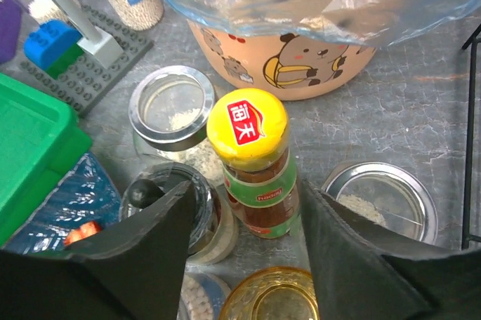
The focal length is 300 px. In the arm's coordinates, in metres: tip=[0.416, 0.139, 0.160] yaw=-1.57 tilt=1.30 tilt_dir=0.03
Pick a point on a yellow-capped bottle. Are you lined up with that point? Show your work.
Yellow-capped bottle: pixel (247, 123)
Spot straight below the gripper: (246, 187)
Error right in the image: about 0.005 m
Error up in the image: about 0.012 m
Image right, in the arm's axes = (cos(yaw), sin(yaw)) = (cos(-1.57), sin(-1.57)) = (0.001, -1.000)
Image up, in the arm's axes = (-sin(yaw), cos(yaw)) = (1.000, 0.001)
Move = error right * image right + error up * image up = 0.005 * (0.001, -1.000) + 0.012 * (1.000, 0.001) = (0.012, -0.005) m
Target = tip + move = (0.416, 0.139) + (0.012, -0.005) = (0.428, 0.134) m
Length of the move = sqrt(0.012^2 + (-0.005)^2) = 0.013 m
Lined up (within 0.02 m)? 0.013 < 0.02, so yes
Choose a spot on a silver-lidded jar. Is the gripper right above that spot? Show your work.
Silver-lidded jar: pixel (175, 95)
Spot straight below the gripper: (246, 187)
Error right in the image: about -0.060 m
Error up in the image: about 0.088 m
Image right, in the arm's axes = (cos(yaw), sin(yaw)) = (cos(-1.57), sin(-1.57)) = (0.001, -1.000)
Image up, in the arm's axes = (-sin(yaw), cos(yaw)) = (1.000, 0.001)
Move = error right * image right + error up * image up = -0.060 * (0.001, -1.000) + 0.088 * (1.000, 0.001) = (0.088, 0.060) m
Target = tip + move = (0.416, 0.139) + (0.088, 0.060) = (0.504, 0.199) m
Length of the move = sqrt(0.088^2 + 0.060^2) = 0.107 m
Lined up (within 0.02 m)? 0.107 >= 0.02, so no
